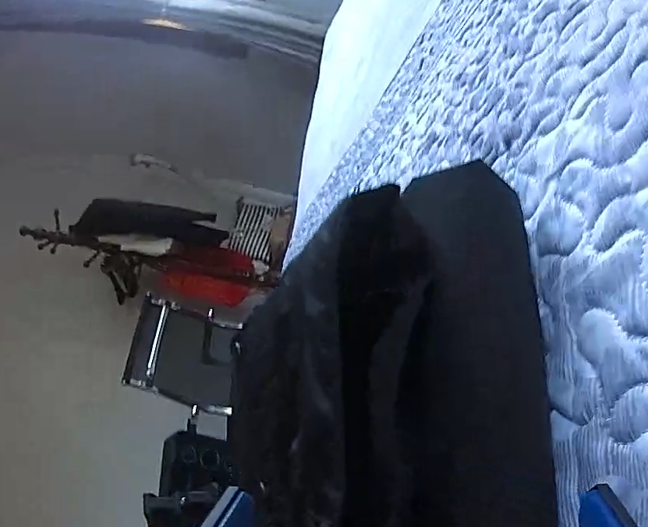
Looking at this photo, is point (122,357) farther from the camera than point (514,29)? Write 1 for yes and 0 for no.
Answer: 1
Point (180,253) is how far from the camera? I need it in meters.
Answer: roughly 2.34 m
Where along the depth axis is the folded black fabric pants at pixel (416,439), counting from the camera? I need it in meters.
Answer: roughly 0.15 m
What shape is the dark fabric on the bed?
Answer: It is long and roughly rectangular.
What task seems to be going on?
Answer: Someone seems to be folding or handling a dark garment on a bed with a gripper.
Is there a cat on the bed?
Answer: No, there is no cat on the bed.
